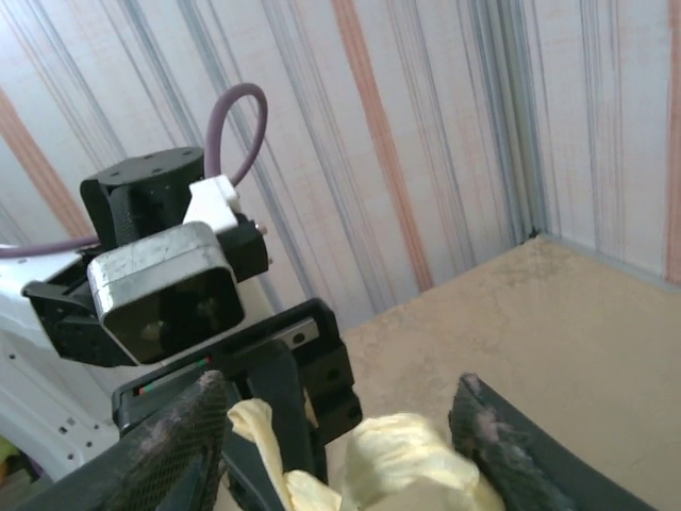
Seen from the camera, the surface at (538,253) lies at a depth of 78.0 centimeters.
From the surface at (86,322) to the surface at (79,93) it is 49.7 centimeters.
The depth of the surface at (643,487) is 39.6 centimeters.
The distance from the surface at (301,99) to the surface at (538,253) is 51.3 centimeters.
